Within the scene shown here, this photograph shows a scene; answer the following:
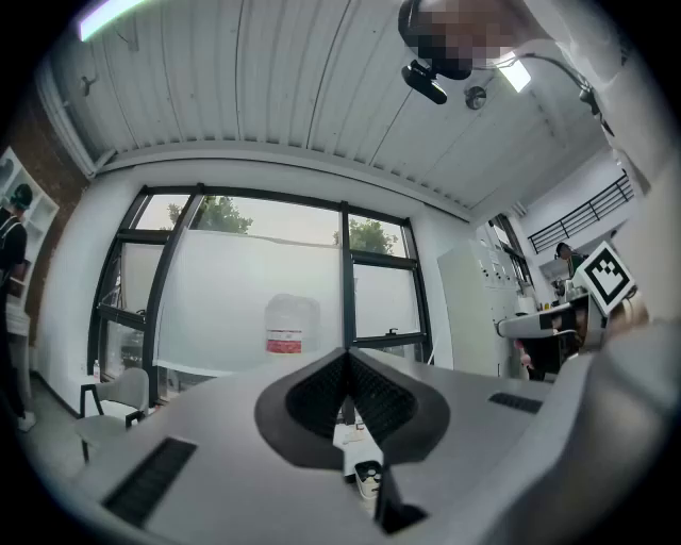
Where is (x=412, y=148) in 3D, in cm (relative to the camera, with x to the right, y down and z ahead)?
(75.1, -130.1, 140.2)

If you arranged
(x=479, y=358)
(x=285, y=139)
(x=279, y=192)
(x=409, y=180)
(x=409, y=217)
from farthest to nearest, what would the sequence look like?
(x=409, y=217) → (x=409, y=180) → (x=279, y=192) → (x=285, y=139) → (x=479, y=358)

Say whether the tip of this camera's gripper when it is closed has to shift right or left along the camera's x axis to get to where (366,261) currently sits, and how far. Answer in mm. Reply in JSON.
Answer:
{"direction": "right", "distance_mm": 232}

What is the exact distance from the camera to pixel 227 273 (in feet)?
3.96

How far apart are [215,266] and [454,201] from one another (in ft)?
10.19

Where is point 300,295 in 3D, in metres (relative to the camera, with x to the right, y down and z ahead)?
(-0.359, 0.225, 1.340)

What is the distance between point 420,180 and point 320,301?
6.189 ft

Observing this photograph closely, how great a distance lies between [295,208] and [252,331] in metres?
1.30

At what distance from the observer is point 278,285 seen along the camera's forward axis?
4.297ft

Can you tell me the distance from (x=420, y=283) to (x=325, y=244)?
113.2cm

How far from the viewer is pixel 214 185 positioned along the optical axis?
1369mm

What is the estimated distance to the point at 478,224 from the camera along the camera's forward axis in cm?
208.4

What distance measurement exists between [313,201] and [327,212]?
7.75 inches

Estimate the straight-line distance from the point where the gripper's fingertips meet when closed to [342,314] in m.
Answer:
1.27

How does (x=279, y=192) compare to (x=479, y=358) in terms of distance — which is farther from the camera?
(x=279, y=192)

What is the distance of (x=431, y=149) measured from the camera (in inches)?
54.39

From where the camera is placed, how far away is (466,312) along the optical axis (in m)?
1.16

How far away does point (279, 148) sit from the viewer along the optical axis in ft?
4.26

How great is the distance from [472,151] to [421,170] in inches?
26.57

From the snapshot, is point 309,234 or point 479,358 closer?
point 479,358

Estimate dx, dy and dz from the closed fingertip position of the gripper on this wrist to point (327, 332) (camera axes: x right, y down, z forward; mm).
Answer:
(-136, 482, 1181)

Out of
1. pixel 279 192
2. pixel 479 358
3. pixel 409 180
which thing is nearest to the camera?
pixel 479 358

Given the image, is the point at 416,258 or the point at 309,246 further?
the point at 416,258

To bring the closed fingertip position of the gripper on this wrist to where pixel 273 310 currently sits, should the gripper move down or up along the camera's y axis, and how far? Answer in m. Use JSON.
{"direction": "down", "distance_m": 0.127}

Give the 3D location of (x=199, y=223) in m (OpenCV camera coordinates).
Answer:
(-1.444, -0.468, 1.270)

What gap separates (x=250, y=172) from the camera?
134.6 centimetres

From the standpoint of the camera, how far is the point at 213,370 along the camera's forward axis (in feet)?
3.00
